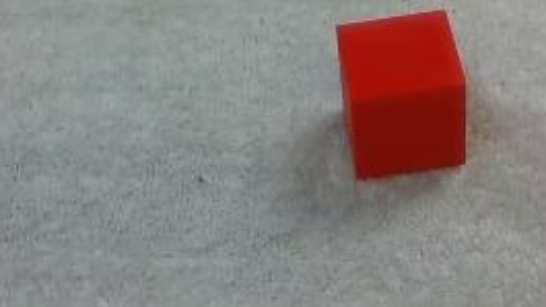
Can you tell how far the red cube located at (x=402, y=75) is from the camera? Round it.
16 inches
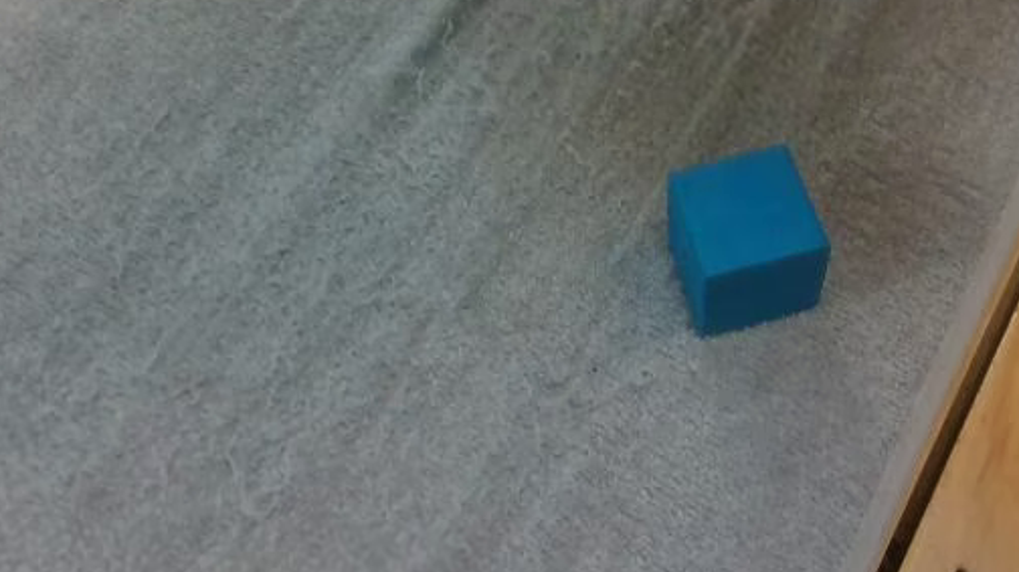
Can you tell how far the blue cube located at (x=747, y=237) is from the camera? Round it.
15 inches
